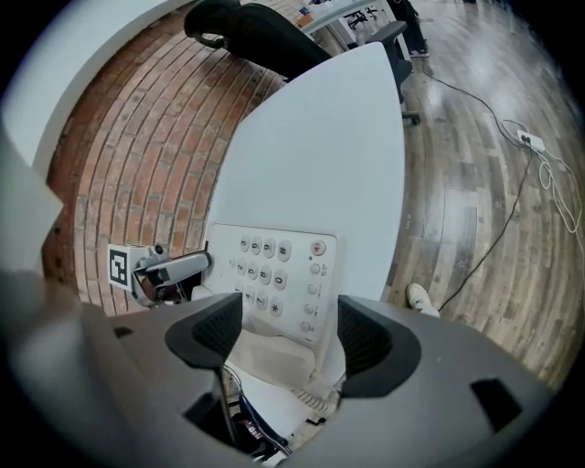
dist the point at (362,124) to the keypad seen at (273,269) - 20 cm
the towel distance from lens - Not visible
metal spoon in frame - N
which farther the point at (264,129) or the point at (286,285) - The point at (264,129)
